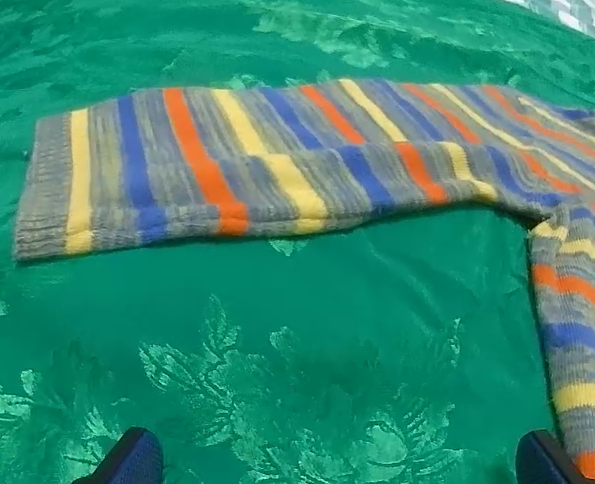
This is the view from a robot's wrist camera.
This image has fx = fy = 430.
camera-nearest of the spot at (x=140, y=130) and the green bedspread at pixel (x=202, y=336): The green bedspread at pixel (x=202, y=336).
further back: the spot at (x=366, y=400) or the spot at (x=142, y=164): The spot at (x=142, y=164).
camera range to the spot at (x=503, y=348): 13.1 cm.
